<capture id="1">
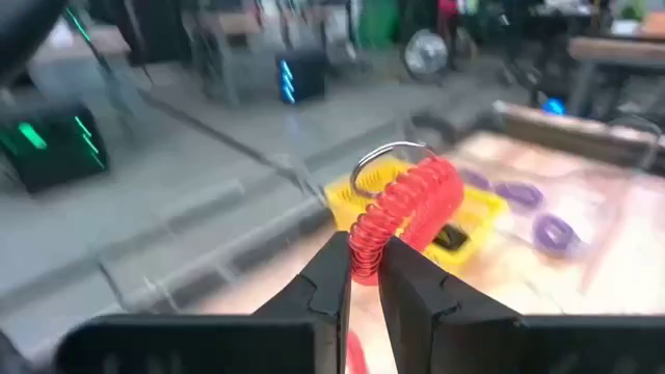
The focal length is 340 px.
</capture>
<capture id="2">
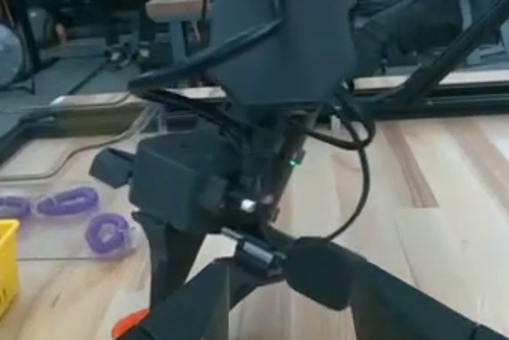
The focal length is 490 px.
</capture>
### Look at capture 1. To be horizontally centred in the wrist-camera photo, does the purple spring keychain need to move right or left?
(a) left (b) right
a

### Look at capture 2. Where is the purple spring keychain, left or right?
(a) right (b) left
b

